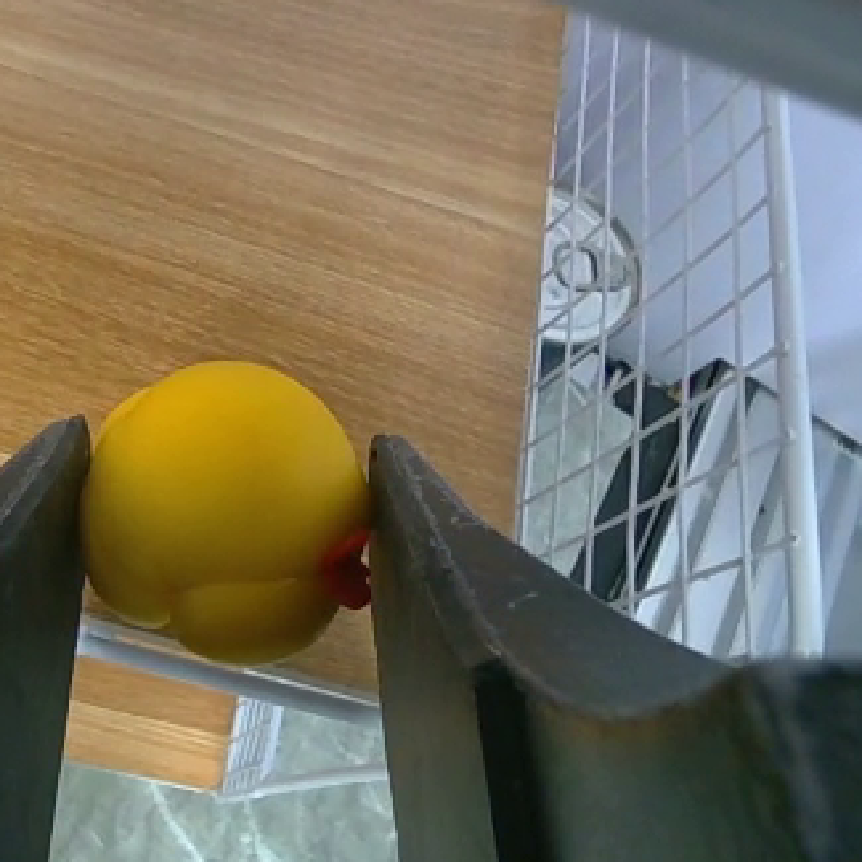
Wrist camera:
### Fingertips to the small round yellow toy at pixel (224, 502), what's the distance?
About 0.018 metres

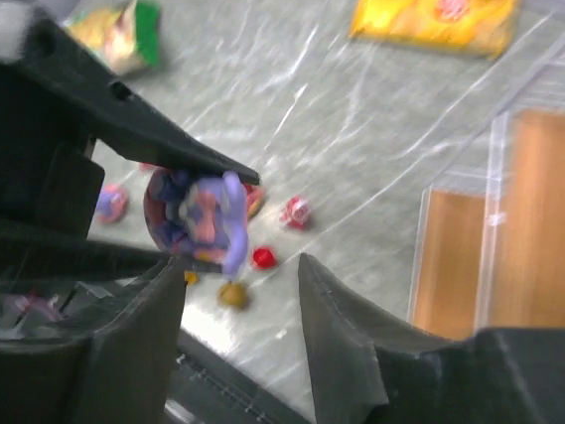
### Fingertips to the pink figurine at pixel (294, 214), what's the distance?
About 0.400 metres

